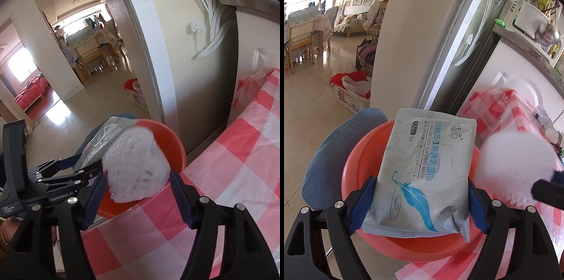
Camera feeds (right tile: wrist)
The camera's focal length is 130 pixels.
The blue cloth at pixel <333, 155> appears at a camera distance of 166 millimetres.
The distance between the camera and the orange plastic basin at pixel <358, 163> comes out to 137 millimetres.
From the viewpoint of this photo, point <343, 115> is 816 millimetres away.
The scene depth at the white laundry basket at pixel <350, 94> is 734 millimetres.
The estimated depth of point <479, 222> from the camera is 66 millimetres.
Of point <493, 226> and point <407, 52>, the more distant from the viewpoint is point <407, 52>.
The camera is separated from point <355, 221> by 60 millimetres.
